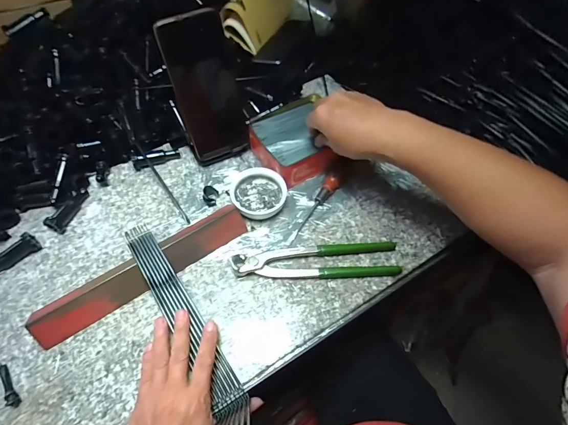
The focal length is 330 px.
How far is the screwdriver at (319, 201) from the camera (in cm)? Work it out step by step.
Edges: (334, 174), (291, 244)
Physical span across the line of sight ~ 10.9 cm
Span in pixels = sqrt((334 - 291)**2 + (244 - 174)**2) = 82 px
Depth = focal length * physical span / span in pixels = 330 * 10.9 / 82 = 43.9 cm
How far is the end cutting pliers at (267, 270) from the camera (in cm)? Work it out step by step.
Edges: (235, 273), (400, 266)
Physical span across the line of sight ~ 19.8 cm
Span in pixels = sqrt((400 - 235)**2 + (273 - 266)**2) = 165 px
Depth = focal length * physical span / span in pixels = 330 * 19.8 / 165 = 39.6 cm
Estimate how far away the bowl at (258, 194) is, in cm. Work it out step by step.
Edges: (228, 193), (287, 193)
Physical span across the line of sight ~ 7.8 cm
Span in pixels = 287 - 228 = 59 px
Depth = focal length * physical span / span in pixels = 330 * 7.8 / 59 = 43.6 cm
